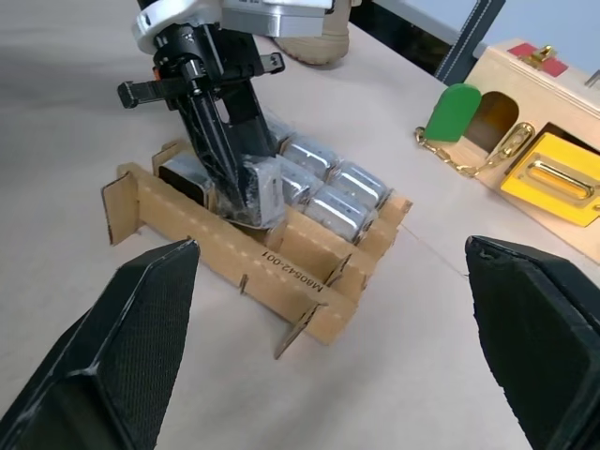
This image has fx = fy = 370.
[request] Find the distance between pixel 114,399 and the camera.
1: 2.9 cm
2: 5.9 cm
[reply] 2
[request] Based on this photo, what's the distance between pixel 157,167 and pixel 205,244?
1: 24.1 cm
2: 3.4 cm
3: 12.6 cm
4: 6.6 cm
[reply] 4
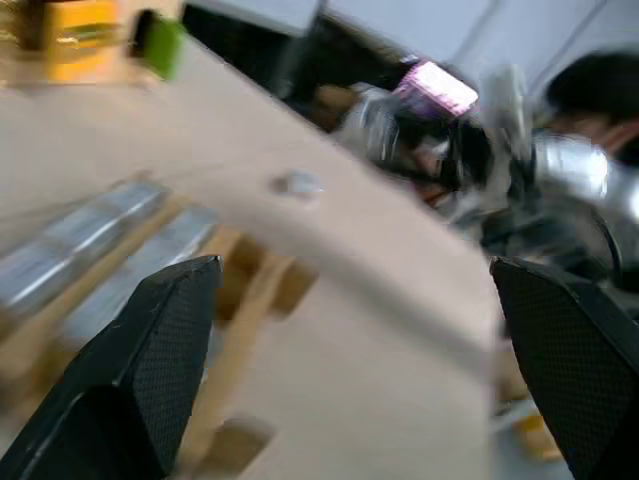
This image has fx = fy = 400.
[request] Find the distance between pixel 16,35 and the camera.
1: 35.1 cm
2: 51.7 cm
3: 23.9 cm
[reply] 1
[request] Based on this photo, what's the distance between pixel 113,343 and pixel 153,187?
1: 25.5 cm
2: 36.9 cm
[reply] 1
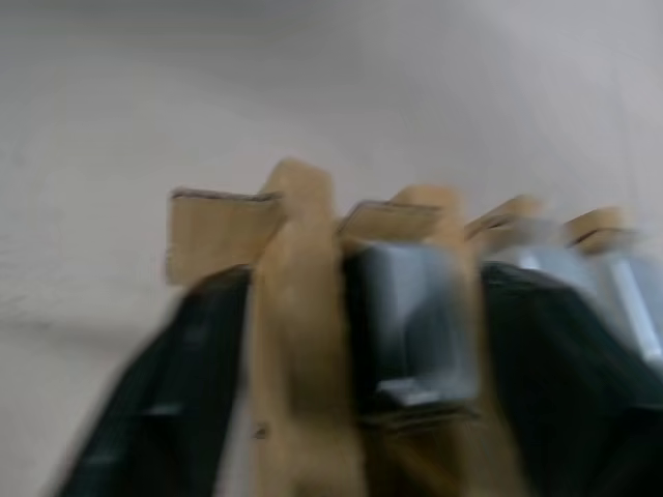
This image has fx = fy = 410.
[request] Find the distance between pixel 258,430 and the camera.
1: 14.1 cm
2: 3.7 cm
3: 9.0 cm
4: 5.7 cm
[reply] 3
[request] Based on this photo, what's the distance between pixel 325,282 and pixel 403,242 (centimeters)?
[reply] 2.2 cm
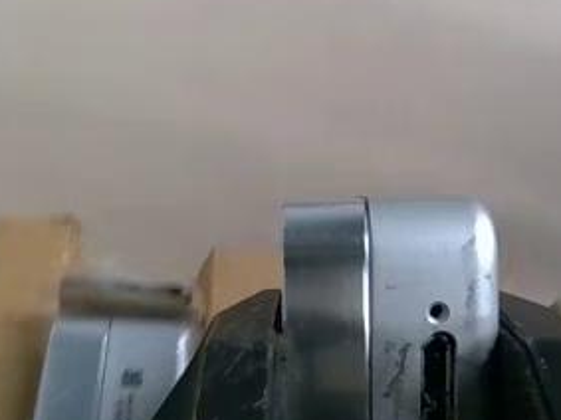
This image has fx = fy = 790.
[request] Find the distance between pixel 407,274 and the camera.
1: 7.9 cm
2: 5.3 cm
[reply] 1
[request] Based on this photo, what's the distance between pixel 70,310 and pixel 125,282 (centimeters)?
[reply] 1.2 cm
